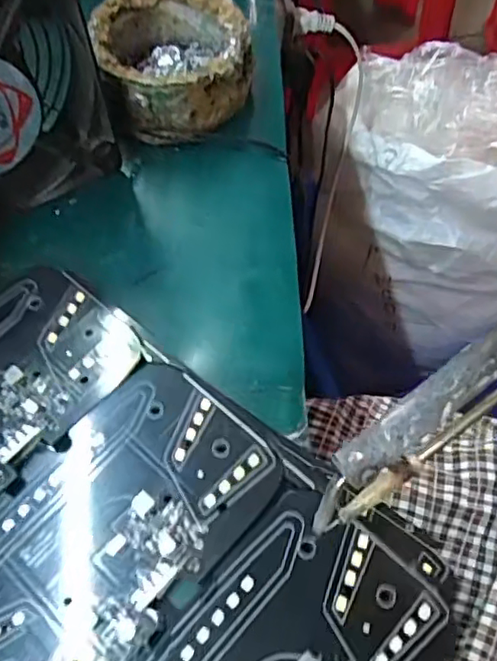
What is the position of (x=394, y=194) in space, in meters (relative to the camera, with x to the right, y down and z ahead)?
(0.162, -0.150, 0.681)

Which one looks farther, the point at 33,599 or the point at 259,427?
the point at 259,427

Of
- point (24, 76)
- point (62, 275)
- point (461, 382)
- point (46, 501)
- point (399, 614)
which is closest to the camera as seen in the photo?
point (461, 382)

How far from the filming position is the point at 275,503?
0.742 feet

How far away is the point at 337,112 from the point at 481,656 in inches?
22.65

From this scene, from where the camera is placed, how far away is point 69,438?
9.52 inches

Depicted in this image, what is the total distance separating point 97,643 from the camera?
20.4 centimetres

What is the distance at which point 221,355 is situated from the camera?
0.270m

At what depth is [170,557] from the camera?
217mm

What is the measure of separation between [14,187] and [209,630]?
23.6 cm

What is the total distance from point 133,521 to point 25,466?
5.0 centimetres

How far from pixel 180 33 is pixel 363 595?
317 mm

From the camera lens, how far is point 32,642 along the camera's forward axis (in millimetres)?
206

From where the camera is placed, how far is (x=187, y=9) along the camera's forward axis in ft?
1.144

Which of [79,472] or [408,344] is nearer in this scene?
[79,472]

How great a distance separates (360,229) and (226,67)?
443 mm

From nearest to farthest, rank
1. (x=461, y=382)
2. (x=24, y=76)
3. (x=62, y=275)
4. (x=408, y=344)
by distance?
1. (x=461, y=382)
2. (x=24, y=76)
3. (x=62, y=275)
4. (x=408, y=344)

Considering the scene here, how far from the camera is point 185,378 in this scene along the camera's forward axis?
0.252m

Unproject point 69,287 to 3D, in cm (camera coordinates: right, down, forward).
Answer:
(-8.1, -2.0, 27.8)

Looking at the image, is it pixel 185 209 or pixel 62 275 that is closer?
pixel 62 275

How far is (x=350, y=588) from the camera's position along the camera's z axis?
211mm

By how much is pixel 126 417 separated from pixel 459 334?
0.675 meters

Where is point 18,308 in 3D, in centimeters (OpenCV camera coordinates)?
(-10.3, -1.0, 27.4)
